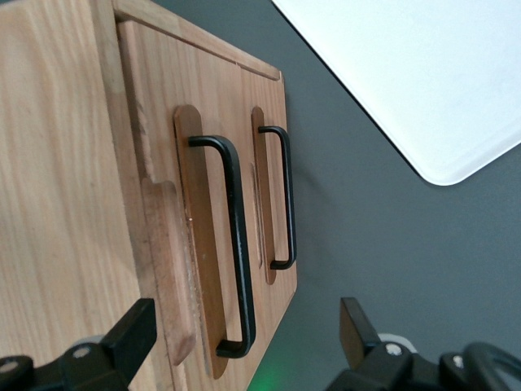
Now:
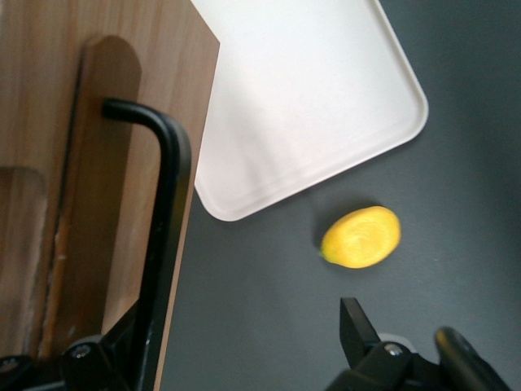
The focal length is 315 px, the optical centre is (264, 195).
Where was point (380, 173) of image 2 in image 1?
out of view
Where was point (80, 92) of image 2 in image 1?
moved
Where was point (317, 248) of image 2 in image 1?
out of view
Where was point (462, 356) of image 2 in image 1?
on the gripper
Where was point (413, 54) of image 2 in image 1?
out of view
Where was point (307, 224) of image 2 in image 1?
out of view
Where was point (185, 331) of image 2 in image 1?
[419, 289]
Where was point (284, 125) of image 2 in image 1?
[491, 83]
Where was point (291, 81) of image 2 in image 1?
[491, 37]
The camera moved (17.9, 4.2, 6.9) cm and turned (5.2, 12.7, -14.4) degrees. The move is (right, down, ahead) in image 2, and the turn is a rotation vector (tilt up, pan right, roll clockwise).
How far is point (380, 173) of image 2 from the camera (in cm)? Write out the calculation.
Match in image 1: out of view, so can't triangulate
Estimated depth ≈ 34.7 cm
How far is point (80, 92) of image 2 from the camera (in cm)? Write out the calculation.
Match in image 1: it moved, so can't triangulate
Estimated depth ≈ 10.7 cm
